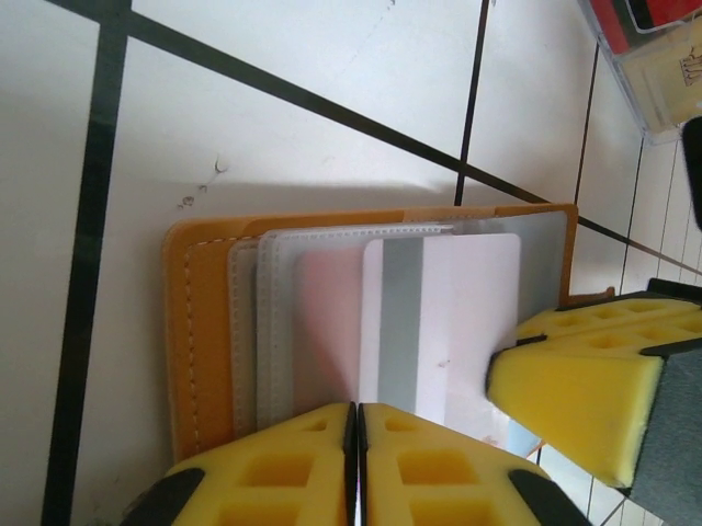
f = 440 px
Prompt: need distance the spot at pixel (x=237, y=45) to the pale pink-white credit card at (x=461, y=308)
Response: 79 millimeters

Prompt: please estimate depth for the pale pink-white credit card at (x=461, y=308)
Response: 112 millimeters

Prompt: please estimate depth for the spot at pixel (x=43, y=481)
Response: 65 millimeters

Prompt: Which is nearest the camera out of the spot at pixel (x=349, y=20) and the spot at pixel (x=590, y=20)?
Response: the spot at pixel (x=349, y=20)

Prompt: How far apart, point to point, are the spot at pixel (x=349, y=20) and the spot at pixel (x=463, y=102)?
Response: 49 millimeters

